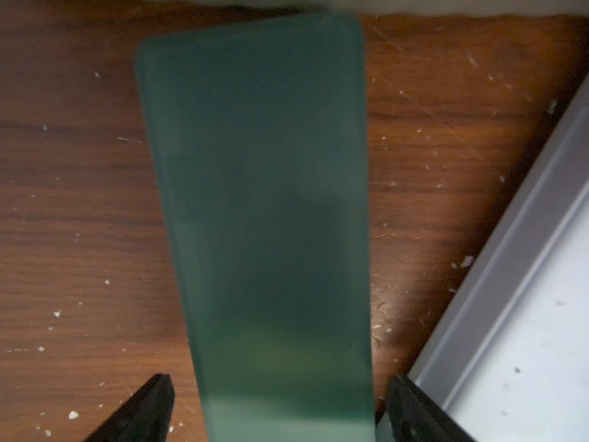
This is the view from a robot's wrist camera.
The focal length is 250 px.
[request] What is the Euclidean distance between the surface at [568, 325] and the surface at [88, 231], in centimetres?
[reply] 18.6 centimetres.
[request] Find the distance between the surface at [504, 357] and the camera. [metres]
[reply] 0.094 metres.
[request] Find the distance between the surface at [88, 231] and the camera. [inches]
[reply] 4.0 inches.
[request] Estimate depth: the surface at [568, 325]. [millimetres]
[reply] 90 millimetres.
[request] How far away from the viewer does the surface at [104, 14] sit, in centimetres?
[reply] 9.0 centimetres.
